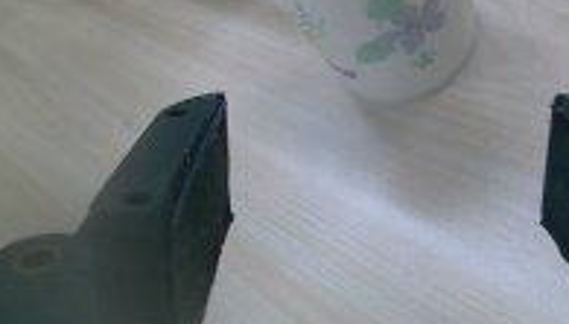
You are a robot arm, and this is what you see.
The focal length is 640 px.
Q: Report the point-to-point distance between point <205, 1> and point <334, 191>.
A. 3.0 inches
B. 5.0 inches
C. 8.2 inches
D. 13.4 inches
A: B
Q: Identify the one closer to the camera: point <205, 1> or point <372, 272>.
A. point <372, 272>
B. point <205, 1>
A: A
Q: What's the camera depth reading for point <436, 153>?
A. 15.1 inches
B. 8.0 inches
A: B
Q: How far apart are point <372, 272> and point <395, 229> in real space, point to point?
A: 0.6 inches
Q: From the camera, how far is point <334, 191>?
A. 14.9 inches
B. 8.4 inches
C. 26.6 inches
A: B
Q: Need depth of point <404, 83> from the camera.
A. 8.1 inches
B. 3.4 inches
C. 5.3 inches
A: A
Q: What distance separates point <436, 153> from point <412, 319>?
A. 1.2 inches
B. 2.1 inches
A: B
